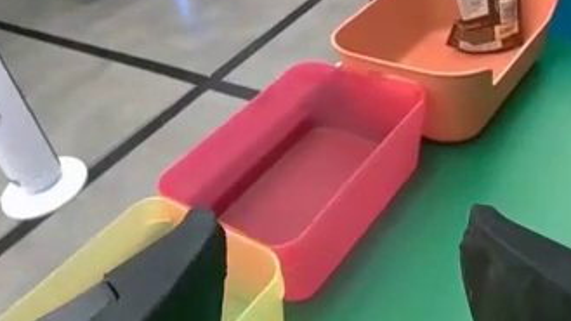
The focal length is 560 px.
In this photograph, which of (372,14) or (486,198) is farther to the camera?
(372,14)

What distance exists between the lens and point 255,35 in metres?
2.615

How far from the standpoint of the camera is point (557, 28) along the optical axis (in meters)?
0.573

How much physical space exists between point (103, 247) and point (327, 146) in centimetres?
21.6

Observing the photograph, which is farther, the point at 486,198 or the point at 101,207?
the point at 101,207

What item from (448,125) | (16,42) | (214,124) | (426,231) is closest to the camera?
(426,231)

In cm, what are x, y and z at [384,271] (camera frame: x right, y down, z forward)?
(6.8, 7.6, 38.8)

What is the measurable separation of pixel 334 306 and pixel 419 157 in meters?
0.160

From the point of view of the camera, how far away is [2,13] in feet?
11.484

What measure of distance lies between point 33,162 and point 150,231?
167.4 centimetres

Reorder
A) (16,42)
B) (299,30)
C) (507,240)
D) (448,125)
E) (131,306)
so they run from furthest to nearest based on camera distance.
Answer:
(16,42)
(299,30)
(448,125)
(507,240)
(131,306)

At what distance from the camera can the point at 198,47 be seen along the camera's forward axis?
262.8 centimetres

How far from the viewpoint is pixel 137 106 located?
7.560 ft

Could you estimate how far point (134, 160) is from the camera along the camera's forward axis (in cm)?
202.2

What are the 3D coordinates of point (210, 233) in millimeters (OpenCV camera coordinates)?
(-12, 12, 93)

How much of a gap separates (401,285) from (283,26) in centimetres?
236.5

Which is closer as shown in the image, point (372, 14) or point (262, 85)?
point (372, 14)

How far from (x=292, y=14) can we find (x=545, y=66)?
2270 mm

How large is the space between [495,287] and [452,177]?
1.207ft

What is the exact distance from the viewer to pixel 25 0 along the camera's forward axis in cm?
359.0

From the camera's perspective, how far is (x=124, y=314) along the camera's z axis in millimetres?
65

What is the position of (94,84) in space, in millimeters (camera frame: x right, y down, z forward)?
(-866, -348, 2542)

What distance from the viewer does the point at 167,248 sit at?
0.281 ft
